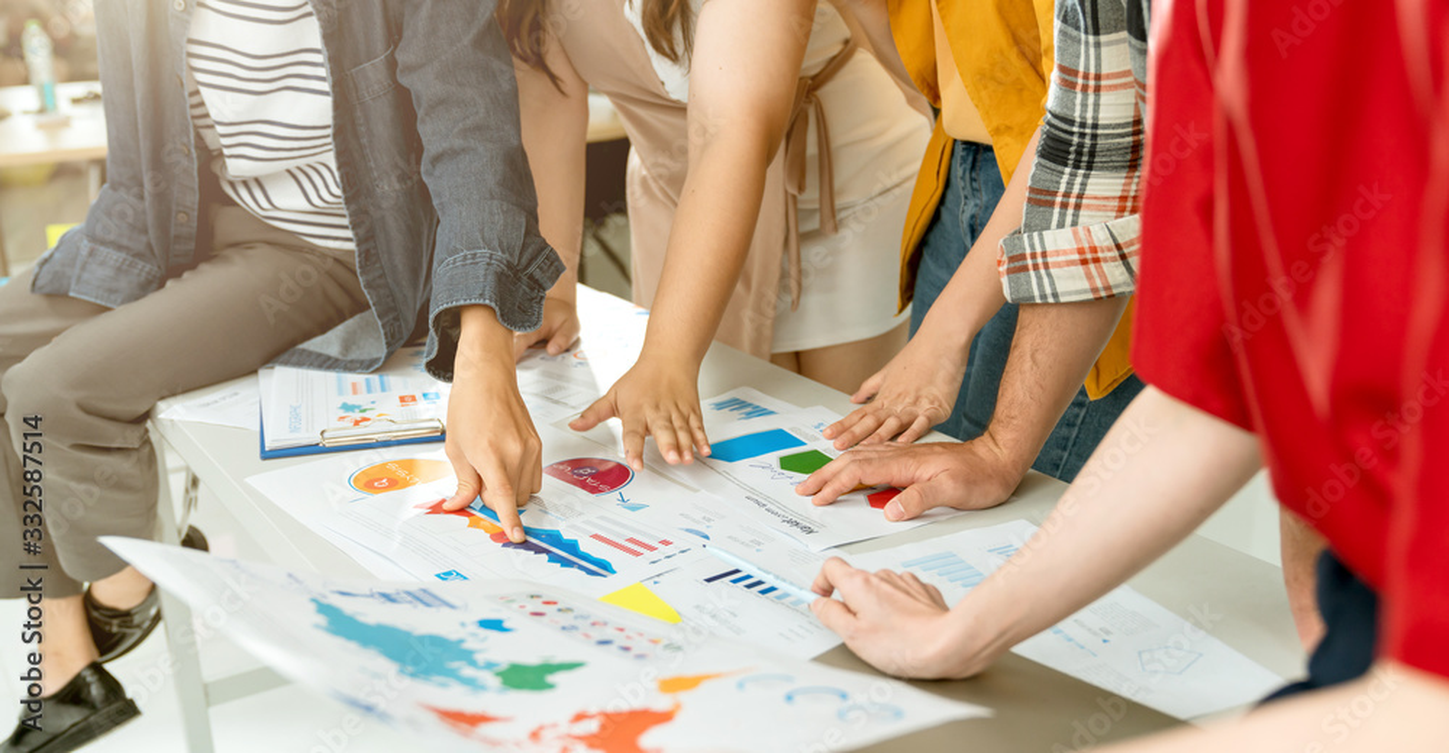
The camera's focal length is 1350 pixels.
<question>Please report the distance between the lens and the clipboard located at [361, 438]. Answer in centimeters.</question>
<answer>145</answer>
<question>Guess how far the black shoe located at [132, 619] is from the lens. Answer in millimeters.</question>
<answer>1894</answer>
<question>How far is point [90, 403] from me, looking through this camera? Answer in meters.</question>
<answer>1.55</answer>
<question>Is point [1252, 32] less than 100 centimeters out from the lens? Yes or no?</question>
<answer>yes</answer>
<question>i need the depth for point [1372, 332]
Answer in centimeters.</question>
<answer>70</answer>
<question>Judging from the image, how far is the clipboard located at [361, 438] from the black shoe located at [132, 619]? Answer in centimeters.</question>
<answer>68</answer>
